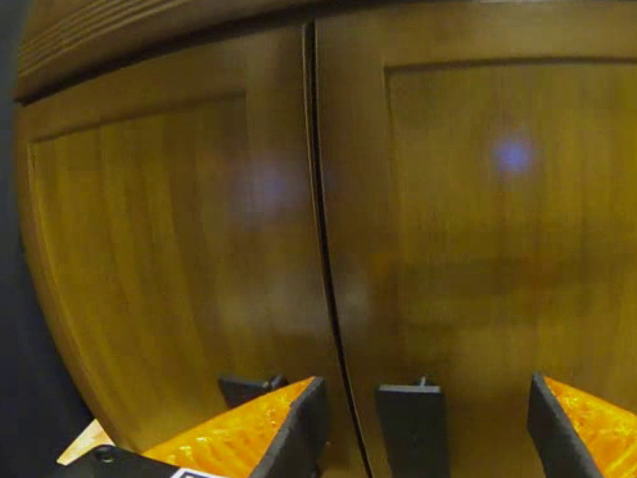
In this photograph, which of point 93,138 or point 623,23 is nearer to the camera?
point 623,23

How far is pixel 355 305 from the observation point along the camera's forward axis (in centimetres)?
19.7

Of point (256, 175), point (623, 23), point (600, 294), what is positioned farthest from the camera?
point (256, 175)

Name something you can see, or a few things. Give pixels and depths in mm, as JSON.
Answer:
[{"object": "glossy cabinet doors", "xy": [558, 253], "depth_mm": 156}]

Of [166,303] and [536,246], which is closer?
[536,246]

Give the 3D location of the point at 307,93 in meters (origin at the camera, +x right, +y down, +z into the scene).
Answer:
(-0.008, -0.075, 0.178)

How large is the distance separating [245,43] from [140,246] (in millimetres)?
146

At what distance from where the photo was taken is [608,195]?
0.461 feet

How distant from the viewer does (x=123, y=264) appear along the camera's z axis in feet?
0.825

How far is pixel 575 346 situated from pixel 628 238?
66 mm

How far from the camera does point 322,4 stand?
0.166 meters

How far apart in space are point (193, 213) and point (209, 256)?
0.090 feet

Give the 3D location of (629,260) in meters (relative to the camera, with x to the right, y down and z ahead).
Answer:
(0.137, 0.014, 0.144)

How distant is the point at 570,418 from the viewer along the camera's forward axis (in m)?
0.096

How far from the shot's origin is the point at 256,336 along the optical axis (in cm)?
22.8

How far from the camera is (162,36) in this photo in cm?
19.8

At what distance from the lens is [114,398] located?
31.8 cm

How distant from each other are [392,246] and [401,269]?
13 millimetres
